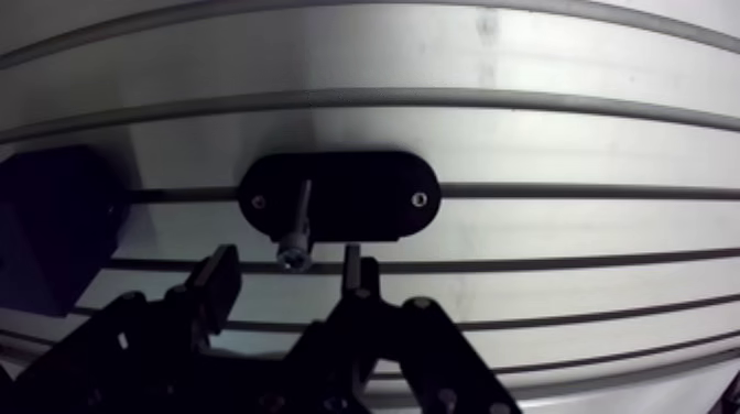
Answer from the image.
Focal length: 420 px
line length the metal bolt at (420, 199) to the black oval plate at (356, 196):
3.2 cm
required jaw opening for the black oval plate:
4.6 cm
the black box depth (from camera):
18.7 cm
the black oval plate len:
10.3 cm
